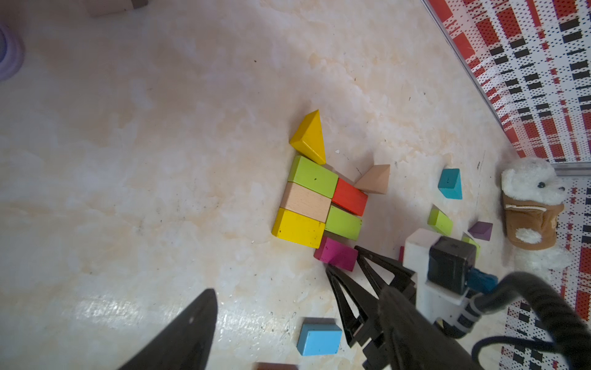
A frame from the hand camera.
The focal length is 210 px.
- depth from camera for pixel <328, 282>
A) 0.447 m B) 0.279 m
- B) 0.279 m
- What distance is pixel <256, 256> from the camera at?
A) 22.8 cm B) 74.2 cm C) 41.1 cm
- A) 22.8 cm
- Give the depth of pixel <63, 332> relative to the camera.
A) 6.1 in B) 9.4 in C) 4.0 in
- A) 6.1 in
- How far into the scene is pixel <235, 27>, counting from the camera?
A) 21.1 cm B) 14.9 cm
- A) 21.1 cm
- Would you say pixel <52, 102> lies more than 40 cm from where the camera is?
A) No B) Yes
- A) No
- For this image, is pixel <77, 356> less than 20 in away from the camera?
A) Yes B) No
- A) Yes
